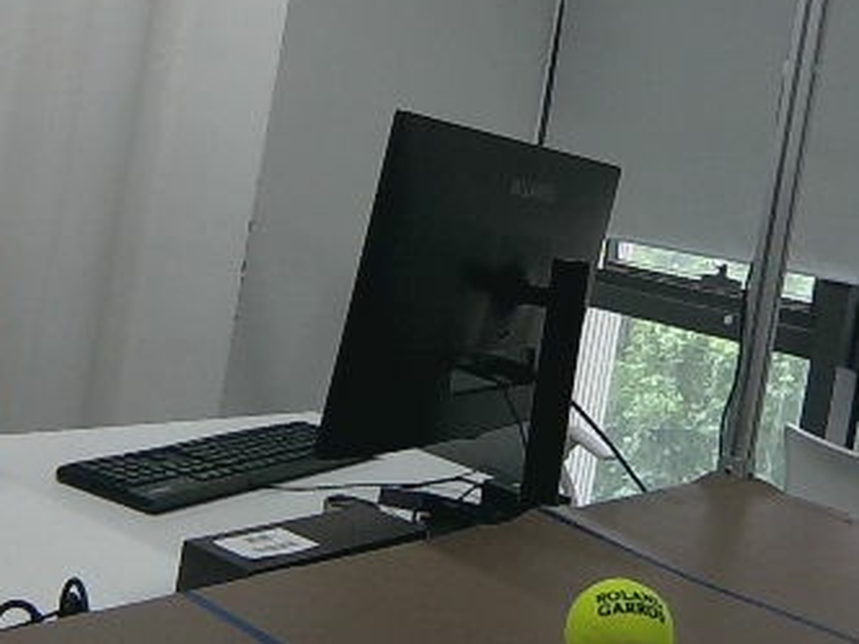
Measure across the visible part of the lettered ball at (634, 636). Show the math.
Physical size ≈ 6.6 cm
Edges: (565, 636), (674, 636)
Size in the image = 674 - 565 = 109 px
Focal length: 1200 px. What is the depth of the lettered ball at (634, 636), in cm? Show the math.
Depth = focal length × physical size / size in the image = 1200 × 6.6 / 109 = 72.7 cm
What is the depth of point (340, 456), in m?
1.07
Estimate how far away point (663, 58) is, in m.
2.99
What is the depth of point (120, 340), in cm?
260.9
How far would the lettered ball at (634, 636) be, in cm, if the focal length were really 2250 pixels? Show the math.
Depth = focal length × physical size / size in the image = 2250 × 6.6 / 109 = 136.2 cm
